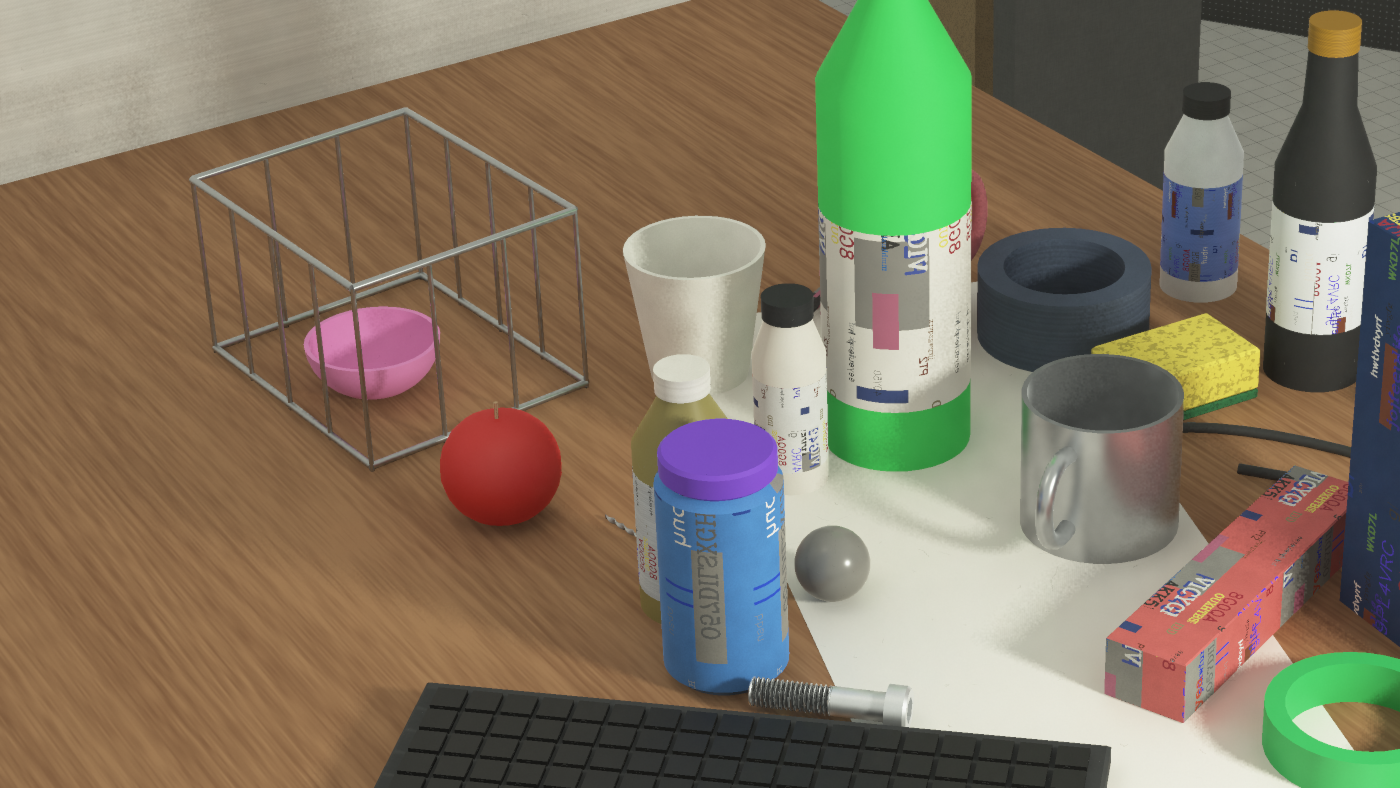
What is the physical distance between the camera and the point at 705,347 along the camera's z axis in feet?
6.038

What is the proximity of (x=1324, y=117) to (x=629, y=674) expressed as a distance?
1.747 feet

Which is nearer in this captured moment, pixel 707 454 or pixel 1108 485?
pixel 707 454

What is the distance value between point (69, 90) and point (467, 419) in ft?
1.957

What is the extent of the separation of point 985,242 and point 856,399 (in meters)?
0.308

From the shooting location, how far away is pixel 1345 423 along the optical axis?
180.3cm

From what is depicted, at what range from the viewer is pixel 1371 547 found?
159.6 cm

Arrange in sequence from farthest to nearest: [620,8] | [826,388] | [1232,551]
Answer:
[620,8]
[826,388]
[1232,551]

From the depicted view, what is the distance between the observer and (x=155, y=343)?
6.408ft

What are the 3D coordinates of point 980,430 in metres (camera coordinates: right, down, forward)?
(0.169, 0.022, 1.813)

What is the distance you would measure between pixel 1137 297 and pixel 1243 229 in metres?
1.879

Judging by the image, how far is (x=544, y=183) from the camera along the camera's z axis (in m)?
2.139

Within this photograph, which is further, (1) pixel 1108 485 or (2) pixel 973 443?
(2) pixel 973 443

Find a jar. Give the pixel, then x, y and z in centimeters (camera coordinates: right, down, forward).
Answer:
(721, 555), at (1.1, 8.2, 153.4)

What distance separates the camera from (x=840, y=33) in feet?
5.532

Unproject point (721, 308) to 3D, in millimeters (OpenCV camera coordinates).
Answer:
(13, -52, 1826)

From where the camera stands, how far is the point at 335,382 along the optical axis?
6.079 feet

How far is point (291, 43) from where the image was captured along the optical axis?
2.253 m
